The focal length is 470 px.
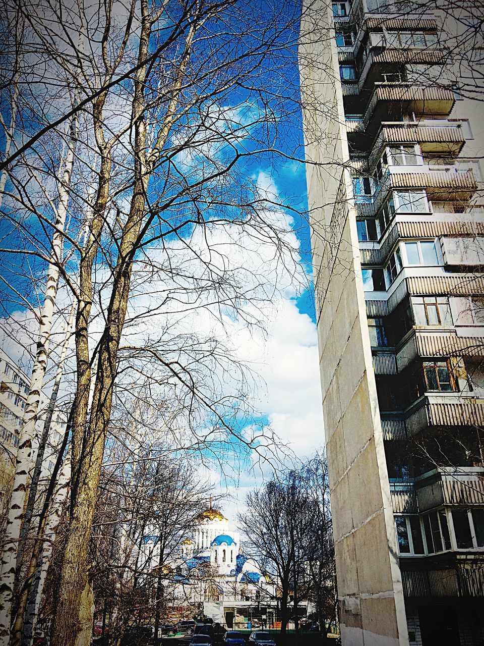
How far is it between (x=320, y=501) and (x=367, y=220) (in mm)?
17709

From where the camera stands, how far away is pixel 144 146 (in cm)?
466

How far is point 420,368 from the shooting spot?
16.8m

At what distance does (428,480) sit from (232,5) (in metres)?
16.1

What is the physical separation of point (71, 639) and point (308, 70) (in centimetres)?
1557

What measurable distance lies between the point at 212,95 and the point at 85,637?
171 inches

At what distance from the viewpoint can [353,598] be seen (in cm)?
1123

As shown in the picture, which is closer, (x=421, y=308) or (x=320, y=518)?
(x=421, y=308)

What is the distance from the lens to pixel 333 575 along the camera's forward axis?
27359 millimetres

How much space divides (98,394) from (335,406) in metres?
11.1

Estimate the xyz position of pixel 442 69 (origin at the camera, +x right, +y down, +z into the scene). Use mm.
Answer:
(2019, -2552, 4719)

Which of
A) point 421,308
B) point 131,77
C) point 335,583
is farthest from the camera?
point 335,583

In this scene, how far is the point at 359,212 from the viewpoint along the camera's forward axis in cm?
2122

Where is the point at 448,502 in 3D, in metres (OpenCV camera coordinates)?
(6.50, 5.65, 14.76)

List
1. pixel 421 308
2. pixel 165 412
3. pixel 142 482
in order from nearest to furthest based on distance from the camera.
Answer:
pixel 165 412
pixel 142 482
pixel 421 308

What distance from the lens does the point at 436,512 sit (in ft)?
51.3

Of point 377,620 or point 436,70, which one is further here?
point 436,70

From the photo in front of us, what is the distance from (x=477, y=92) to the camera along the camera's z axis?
4.20 metres

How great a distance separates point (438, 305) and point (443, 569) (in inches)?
351

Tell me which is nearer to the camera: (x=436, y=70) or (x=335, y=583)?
(x=436, y=70)

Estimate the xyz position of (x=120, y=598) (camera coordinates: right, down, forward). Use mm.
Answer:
(-2243, 5097, 8664)

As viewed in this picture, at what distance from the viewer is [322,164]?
3.71m

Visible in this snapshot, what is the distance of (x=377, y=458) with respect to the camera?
30.2 feet
